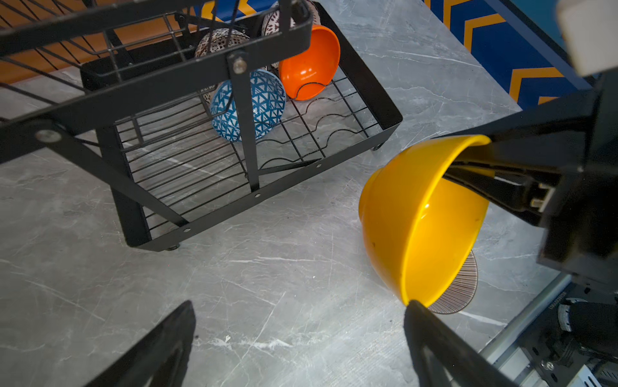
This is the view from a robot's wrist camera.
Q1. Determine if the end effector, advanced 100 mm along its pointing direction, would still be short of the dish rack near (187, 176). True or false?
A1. true

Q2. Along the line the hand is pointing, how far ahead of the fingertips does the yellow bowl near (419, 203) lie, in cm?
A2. roughly 3.3 cm

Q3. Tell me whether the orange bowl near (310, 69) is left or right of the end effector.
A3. right

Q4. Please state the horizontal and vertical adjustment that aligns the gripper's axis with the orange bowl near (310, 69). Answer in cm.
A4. 1.3 cm to the right and 9.4 cm up

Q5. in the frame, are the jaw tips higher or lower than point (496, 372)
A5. higher

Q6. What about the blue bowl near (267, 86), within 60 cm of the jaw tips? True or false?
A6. true

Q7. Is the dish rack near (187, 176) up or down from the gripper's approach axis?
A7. down

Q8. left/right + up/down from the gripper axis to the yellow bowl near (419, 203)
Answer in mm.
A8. 59 mm to the right and 32 mm up

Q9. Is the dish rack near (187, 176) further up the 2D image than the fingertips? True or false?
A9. true

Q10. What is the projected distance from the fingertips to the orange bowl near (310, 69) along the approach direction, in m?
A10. roughly 0.384 m

